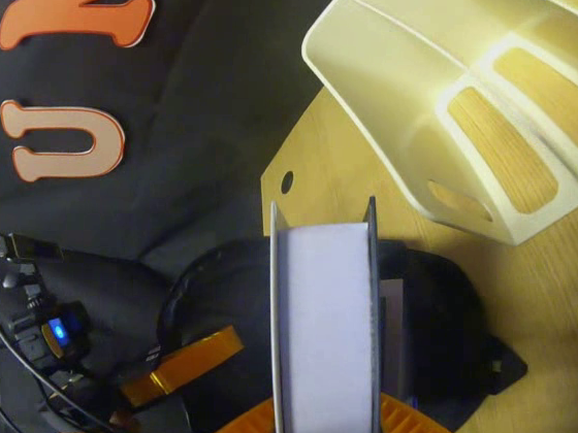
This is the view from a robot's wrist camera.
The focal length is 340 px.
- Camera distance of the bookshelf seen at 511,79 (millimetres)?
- 247 millimetres
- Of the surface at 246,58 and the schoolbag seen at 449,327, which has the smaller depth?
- the schoolbag seen at 449,327
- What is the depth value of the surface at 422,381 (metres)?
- 0.242 metres
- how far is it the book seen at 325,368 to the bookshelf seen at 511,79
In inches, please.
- 13.1 inches
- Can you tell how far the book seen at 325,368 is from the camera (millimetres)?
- 101 millimetres
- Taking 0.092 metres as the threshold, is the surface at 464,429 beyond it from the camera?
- yes
